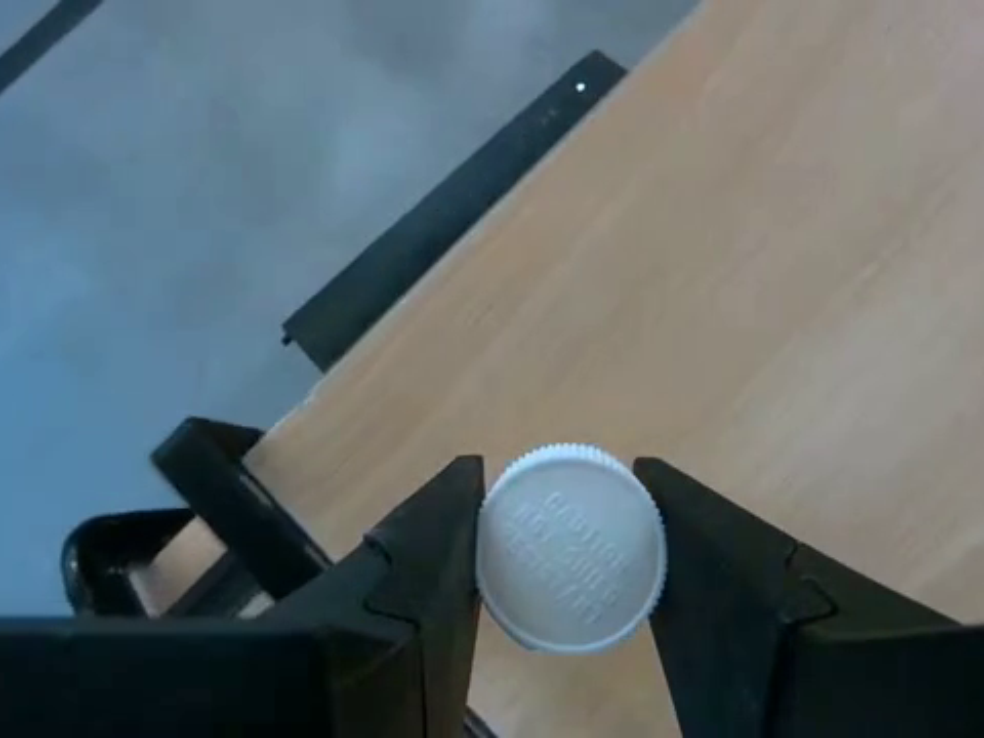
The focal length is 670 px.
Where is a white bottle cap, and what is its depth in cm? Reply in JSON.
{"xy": [570, 529], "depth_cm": 8.8}
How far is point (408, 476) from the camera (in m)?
0.149
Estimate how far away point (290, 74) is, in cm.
111.5
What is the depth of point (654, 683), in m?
0.142
